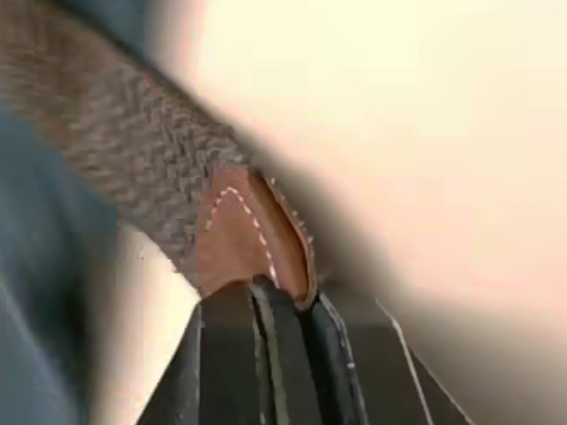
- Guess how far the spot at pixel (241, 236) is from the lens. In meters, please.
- 0.100 m.
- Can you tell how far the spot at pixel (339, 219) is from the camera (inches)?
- 3.8 in.
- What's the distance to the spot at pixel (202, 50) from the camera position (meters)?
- 0.119 m.
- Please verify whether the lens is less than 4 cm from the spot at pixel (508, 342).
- No.
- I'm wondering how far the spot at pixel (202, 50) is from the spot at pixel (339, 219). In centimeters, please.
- 4.4 cm.
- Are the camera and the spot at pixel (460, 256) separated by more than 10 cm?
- No.
